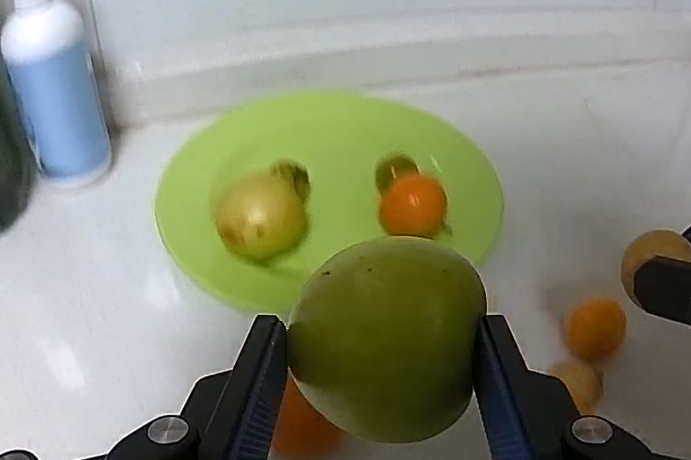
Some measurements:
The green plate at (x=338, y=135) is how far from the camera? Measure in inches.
15.9 in
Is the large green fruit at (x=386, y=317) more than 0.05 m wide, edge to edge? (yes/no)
No
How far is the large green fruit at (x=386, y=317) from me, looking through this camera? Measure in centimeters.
10.2 cm
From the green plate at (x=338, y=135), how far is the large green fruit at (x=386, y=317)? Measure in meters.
0.309 m
